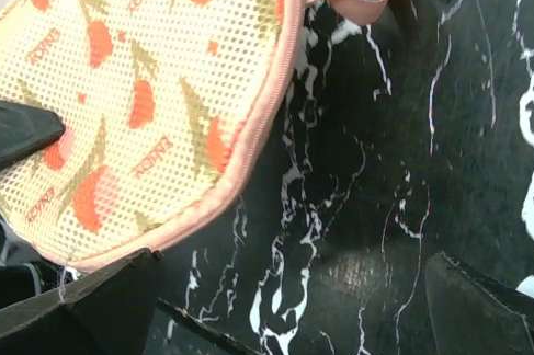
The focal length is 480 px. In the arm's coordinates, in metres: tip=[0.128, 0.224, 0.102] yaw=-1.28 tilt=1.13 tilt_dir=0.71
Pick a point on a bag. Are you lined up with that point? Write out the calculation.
Bag: pixel (144, 44)
Spot straight below the gripper: (426, 258)
Gap right in the picture ≈ -0.076 m
Gap up in the picture ≈ 0.091 m
Picture right, in the arm's axes = (cos(yaw), sin(yaw)) = (cos(-1.28), sin(-1.28)) = (0.287, -0.958)
Picture up, in the arm's axes = (-sin(yaw), cos(yaw)) = (0.958, 0.287)
Move = gap right × picture right + gap up × picture up = -0.076 × (0.287, -0.958) + 0.091 × (0.958, 0.287) = (0.065, 0.099) m
New position = tip + move = (0.128, 0.224) + (0.065, 0.099) = (0.193, 0.323) m
Length of the move = √(0.065² + 0.099²) = 0.118 m
Lined up (within 0.02 m)? 0.118 ≥ 0.02, so no
